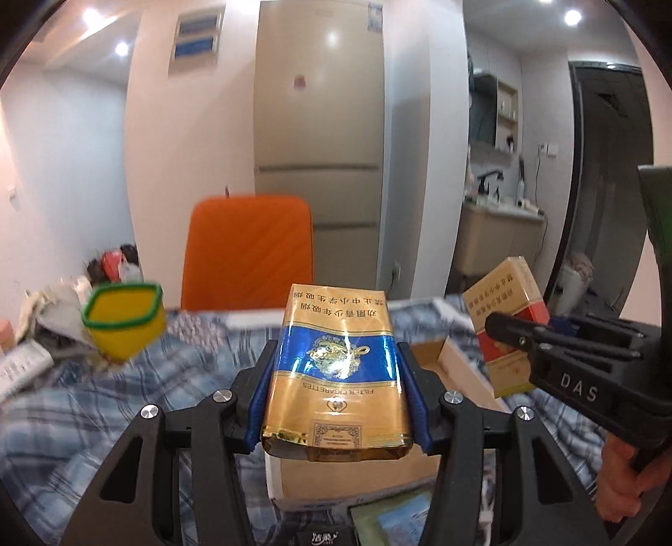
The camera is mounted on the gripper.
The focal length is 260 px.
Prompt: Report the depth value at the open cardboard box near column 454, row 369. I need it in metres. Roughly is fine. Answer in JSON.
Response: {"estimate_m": 0.31}

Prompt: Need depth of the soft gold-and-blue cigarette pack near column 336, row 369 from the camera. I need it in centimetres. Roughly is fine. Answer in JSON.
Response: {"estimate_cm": 10}

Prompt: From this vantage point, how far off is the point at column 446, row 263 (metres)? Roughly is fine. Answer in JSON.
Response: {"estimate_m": 1.33}

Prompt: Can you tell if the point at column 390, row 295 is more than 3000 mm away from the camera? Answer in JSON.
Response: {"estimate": false}

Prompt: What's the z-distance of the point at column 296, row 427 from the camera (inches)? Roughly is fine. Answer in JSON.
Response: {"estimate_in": 3}

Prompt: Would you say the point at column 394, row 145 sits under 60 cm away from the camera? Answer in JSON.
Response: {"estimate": false}

